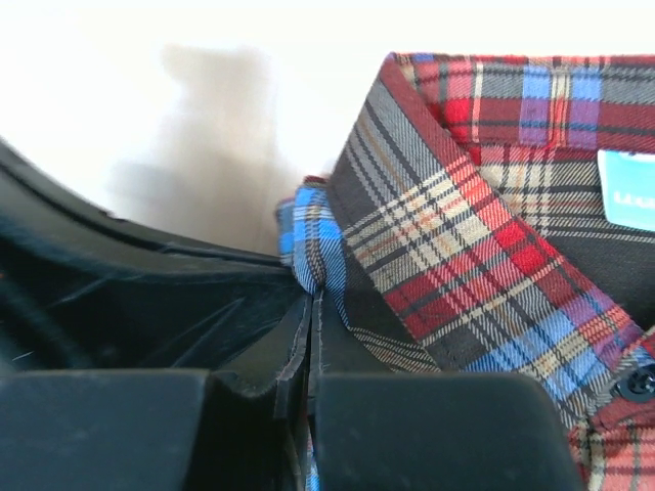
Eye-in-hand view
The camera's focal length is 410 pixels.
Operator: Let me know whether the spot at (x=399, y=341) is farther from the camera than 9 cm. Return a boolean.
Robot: True
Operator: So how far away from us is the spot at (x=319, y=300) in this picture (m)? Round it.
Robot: Around 0.13 m.
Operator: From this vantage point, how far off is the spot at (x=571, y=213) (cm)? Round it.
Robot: Roughly 12 cm from the viewpoint.
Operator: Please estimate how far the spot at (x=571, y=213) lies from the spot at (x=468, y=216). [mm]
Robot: 32 mm or so.
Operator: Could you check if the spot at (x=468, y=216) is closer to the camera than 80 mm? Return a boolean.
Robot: False
